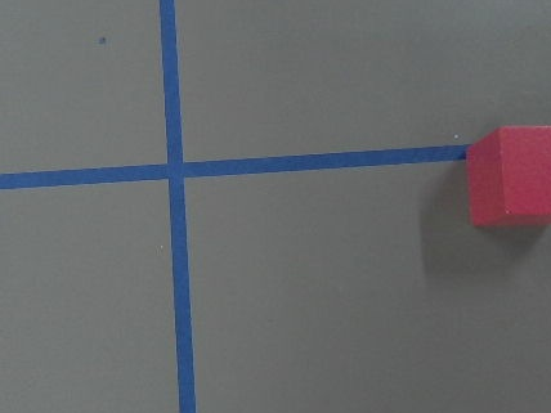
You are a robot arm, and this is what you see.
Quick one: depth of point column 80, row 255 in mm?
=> 372 mm
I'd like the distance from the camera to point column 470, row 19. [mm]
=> 411 mm
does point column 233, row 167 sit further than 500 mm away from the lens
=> nope
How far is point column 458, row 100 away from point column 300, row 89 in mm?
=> 103 mm
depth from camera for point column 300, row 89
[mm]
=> 396 mm
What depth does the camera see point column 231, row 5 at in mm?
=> 402 mm
